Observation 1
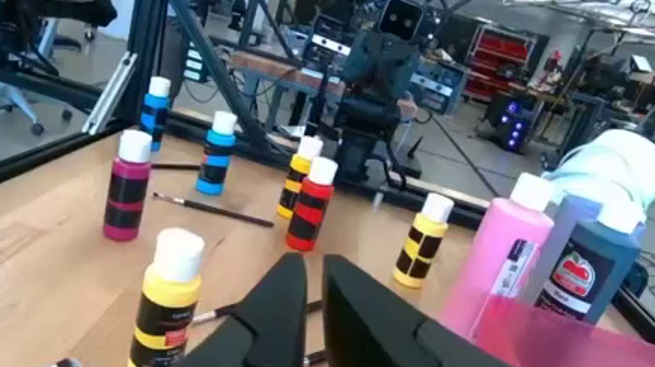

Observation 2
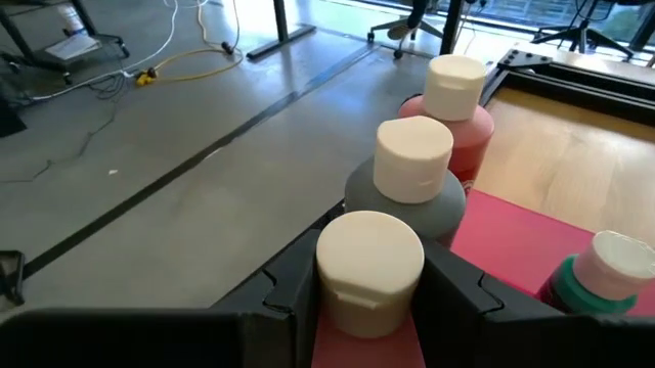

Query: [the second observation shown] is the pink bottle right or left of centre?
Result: Right
